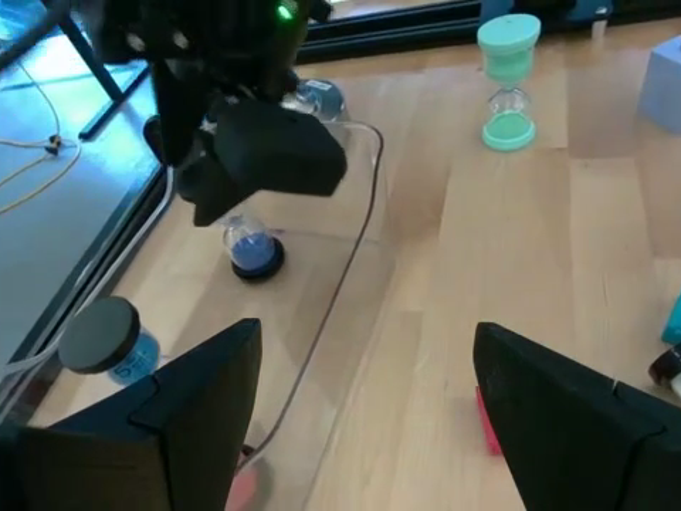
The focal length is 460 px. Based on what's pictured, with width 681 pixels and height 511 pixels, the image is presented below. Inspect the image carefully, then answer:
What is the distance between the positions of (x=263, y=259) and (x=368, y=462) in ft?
0.580

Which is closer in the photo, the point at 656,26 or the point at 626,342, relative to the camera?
the point at 626,342

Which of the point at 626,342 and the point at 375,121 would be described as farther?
the point at 375,121

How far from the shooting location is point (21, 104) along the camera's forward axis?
10.238ft

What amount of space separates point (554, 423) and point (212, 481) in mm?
57

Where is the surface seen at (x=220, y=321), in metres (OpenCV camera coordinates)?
(-0.096, 0.053, 0.364)

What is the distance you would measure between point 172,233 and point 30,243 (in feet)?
6.629

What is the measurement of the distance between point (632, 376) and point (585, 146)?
20.3cm

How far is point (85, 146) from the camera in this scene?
2500 millimetres

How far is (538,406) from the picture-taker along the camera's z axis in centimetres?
8.0

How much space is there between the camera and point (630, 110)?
1.308 ft

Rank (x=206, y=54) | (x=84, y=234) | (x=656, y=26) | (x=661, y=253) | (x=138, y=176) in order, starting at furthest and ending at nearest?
(x=138, y=176) → (x=84, y=234) → (x=656, y=26) → (x=661, y=253) → (x=206, y=54)

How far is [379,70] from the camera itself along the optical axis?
54.5 cm

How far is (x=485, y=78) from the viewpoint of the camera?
480mm

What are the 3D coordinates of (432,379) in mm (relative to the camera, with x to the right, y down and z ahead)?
(57, 78, 290)

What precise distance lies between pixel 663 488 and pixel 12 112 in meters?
3.933

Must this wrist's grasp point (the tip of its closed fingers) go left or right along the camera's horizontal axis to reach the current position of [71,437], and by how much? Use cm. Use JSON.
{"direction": "left", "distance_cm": 3.0}

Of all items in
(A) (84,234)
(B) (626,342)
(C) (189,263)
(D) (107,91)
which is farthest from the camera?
(D) (107,91)

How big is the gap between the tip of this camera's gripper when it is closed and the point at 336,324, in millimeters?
227

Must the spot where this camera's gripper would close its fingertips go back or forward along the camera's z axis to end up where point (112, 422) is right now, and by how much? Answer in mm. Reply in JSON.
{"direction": "back", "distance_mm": 51}

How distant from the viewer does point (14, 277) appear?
1899 mm

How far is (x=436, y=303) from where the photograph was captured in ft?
1.068

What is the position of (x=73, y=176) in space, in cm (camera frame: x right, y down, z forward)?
(-139.1, -40.8, 232.4)

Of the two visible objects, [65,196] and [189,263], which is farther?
[65,196]

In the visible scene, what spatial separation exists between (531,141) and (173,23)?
0.313m

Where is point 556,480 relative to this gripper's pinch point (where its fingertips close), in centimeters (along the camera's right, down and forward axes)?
(2.9, 1.6, -3.4)

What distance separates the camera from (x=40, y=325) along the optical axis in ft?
5.502
